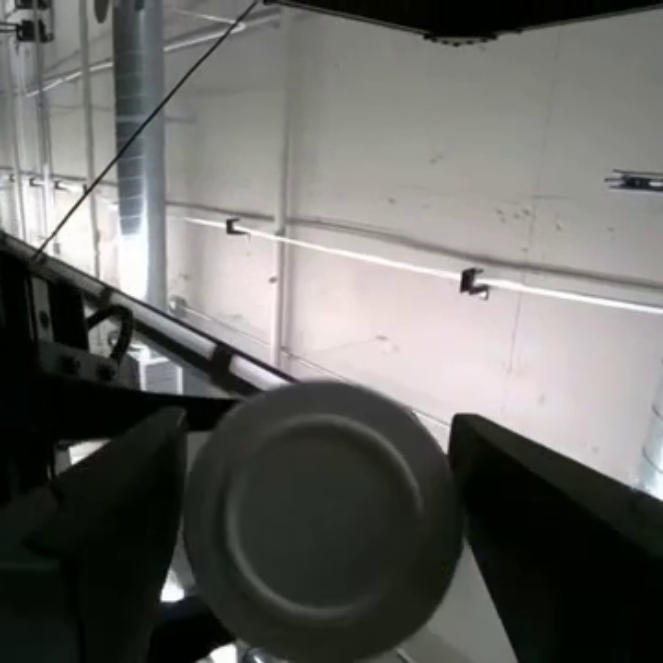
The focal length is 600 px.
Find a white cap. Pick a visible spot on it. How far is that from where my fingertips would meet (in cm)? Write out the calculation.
Where the fingertips would meet: at (323, 436), depth ≈ 10.9 cm
White cap: at (319, 516), depth ≈ 9.2 cm
Ahead = object depth − fingertip depth = 9.2 − 10.9 = -1.7 cm
Right of the fingertips ≈ -0.2 cm
Down from the fingertips ≈ 1.0 cm
Straight-line distance = √(ahead² + right² + down²) = √((-1.7)² + (-0.2)² + 1.0²) = 2.0 cm
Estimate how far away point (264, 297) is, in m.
3.104
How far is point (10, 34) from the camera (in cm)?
436.2
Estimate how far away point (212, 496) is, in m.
0.093
